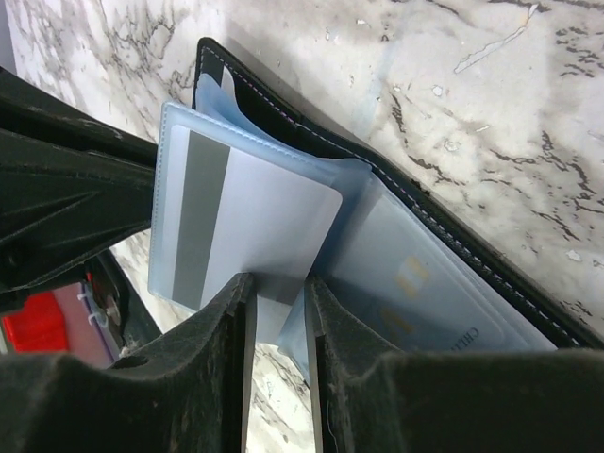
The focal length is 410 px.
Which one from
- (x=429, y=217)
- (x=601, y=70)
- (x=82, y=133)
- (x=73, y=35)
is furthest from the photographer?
(x=73, y=35)

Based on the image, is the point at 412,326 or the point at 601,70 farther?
the point at 412,326

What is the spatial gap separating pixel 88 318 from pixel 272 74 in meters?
0.49

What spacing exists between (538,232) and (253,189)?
7.6 cm

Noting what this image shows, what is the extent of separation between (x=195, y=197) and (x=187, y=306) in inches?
2.11

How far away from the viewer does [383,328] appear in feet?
0.42

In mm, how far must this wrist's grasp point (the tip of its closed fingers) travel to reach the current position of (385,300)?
41

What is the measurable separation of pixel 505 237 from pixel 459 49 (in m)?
0.05

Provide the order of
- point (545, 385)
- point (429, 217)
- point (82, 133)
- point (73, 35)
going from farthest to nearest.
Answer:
point (73, 35)
point (82, 133)
point (429, 217)
point (545, 385)

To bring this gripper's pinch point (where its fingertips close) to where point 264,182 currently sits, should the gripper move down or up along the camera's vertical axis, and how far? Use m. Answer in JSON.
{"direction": "up", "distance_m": 0.033}

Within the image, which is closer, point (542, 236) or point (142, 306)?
point (542, 236)

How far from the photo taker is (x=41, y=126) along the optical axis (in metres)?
0.14

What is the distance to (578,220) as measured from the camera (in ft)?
0.28

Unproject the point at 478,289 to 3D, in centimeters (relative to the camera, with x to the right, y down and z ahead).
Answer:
(4.4, 1.6, 10.4)

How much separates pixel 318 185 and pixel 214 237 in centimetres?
4.3

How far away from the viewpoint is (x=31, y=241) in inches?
5.95

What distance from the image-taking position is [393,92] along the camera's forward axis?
0.11m

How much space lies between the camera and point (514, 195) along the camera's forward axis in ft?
0.31

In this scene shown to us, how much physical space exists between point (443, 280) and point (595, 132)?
0.158ft

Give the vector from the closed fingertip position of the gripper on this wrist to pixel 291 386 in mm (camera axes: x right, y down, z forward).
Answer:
(3, 55, 42)

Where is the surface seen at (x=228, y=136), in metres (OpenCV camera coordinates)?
(-0.021, -0.026, 0.116)

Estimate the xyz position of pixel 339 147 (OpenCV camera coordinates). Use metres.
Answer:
(0.011, -0.024, 0.127)

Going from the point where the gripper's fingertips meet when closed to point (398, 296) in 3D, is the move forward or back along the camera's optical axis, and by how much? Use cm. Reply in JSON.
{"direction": "back", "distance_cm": 2.8}

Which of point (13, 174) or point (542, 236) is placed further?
point (13, 174)

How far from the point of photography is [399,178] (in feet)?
0.38

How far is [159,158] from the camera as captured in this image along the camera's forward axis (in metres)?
0.13

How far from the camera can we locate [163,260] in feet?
0.50
